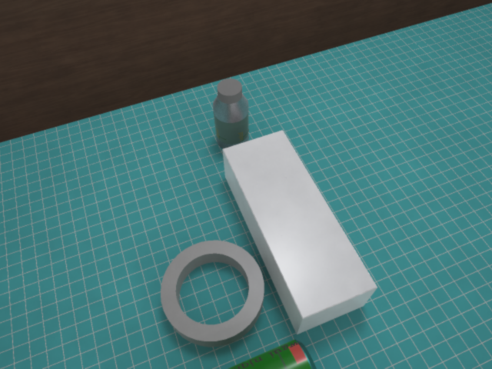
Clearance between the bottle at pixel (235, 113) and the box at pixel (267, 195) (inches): 1.4
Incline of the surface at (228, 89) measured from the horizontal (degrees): 0
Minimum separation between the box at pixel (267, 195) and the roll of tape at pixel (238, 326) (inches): 0.4
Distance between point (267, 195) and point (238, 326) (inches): 5.4
